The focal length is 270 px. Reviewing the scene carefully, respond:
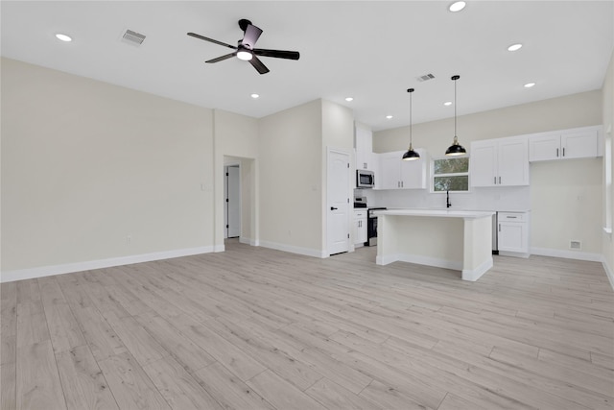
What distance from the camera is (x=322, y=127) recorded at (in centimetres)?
538

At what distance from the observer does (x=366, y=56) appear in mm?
3807

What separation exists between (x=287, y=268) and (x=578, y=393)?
354cm

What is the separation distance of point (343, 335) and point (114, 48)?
4466 millimetres

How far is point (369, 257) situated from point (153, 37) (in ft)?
15.8

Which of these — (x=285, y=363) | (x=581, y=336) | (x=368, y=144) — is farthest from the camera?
(x=368, y=144)

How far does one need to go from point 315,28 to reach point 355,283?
3234 millimetres

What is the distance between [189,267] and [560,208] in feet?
23.2

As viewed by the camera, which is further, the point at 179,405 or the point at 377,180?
the point at 377,180

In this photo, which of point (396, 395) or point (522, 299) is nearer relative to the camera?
point (396, 395)

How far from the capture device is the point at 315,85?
4.80m

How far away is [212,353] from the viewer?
204 cm

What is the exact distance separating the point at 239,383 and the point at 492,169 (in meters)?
6.26

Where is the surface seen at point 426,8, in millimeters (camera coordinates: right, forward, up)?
(1239, 2826, 2040)

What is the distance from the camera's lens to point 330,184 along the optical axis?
219 inches

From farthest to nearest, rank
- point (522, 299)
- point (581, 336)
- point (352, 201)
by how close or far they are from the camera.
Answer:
point (352, 201) > point (522, 299) > point (581, 336)

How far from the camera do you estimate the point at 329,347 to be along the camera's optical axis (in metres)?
2.13

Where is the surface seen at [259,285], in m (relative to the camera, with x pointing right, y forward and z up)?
(-0.64, 3.66, -1.08)

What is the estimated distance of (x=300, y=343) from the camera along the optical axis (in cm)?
219

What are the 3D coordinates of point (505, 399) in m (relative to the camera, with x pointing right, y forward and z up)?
(1.13, 1.55, -1.11)

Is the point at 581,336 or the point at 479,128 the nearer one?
the point at 581,336

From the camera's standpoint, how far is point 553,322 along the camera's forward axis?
254cm

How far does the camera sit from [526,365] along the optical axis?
1.87 metres
